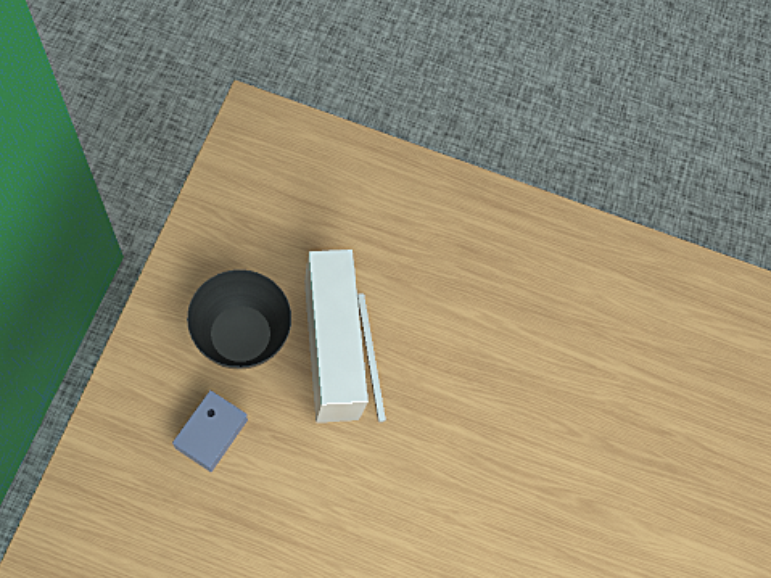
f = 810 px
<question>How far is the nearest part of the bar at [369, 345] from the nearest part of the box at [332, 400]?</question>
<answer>around 1.4 centimetres</answer>
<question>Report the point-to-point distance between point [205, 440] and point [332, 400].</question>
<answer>around 16.5 centimetres</answer>
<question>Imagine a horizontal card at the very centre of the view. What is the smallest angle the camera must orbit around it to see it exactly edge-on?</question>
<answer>around 66°</answer>
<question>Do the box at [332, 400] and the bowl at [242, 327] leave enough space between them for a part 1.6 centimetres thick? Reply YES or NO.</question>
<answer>YES</answer>
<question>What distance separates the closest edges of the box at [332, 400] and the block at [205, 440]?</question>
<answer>around 8.6 centimetres</answer>
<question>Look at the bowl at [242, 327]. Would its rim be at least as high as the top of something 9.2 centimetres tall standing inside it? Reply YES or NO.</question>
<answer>NO</answer>
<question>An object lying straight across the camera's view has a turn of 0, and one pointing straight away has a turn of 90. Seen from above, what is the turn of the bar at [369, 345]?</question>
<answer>around 80°</answer>
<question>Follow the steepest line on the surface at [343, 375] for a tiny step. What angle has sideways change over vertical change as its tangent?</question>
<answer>around 90°</answer>
